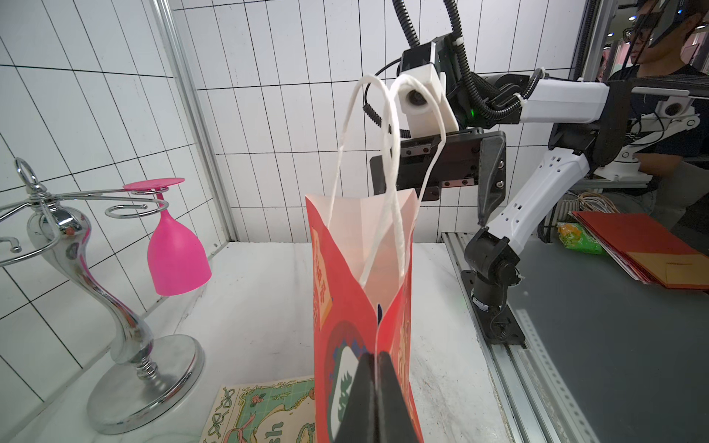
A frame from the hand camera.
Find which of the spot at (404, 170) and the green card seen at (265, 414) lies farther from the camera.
The green card seen at (265, 414) is further.
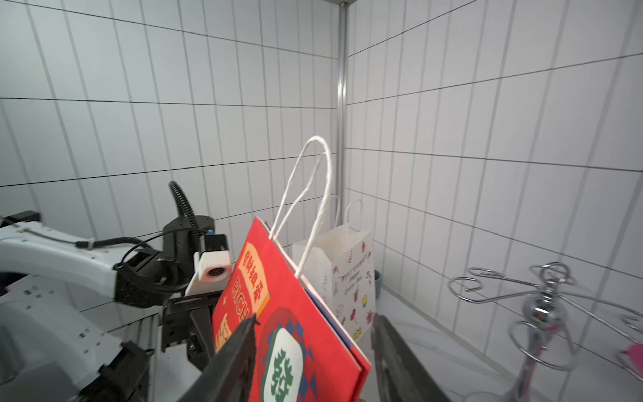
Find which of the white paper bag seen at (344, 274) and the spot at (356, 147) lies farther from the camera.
The spot at (356, 147) is further.
